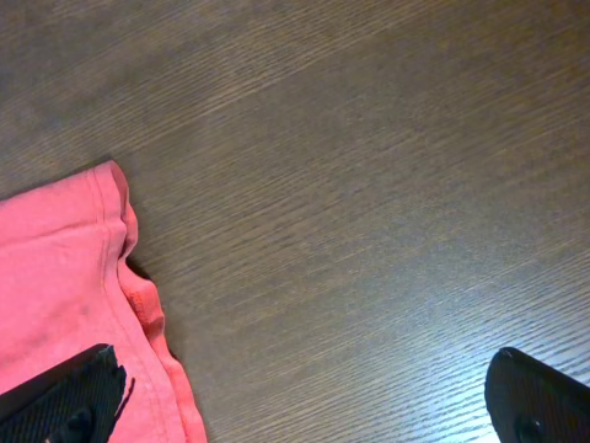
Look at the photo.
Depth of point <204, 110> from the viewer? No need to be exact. 27cm
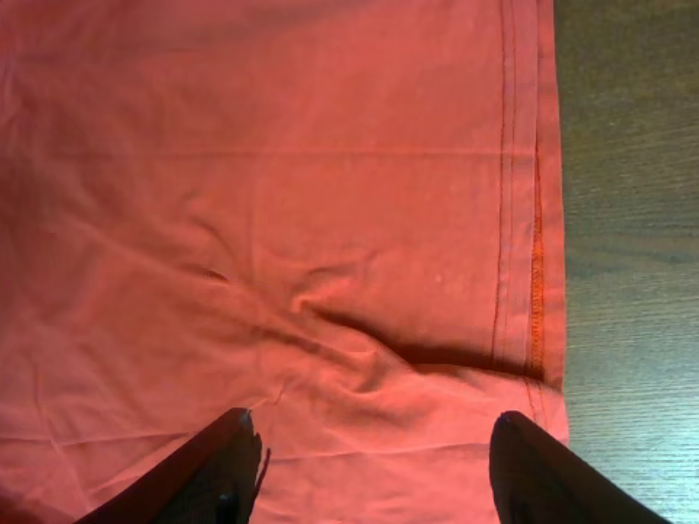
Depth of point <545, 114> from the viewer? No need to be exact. 26cm
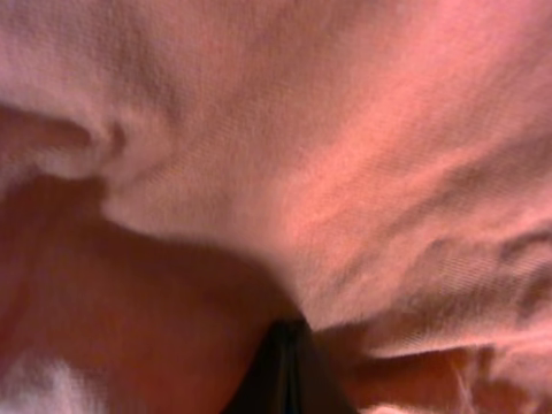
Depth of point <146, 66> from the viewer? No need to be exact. 7cm
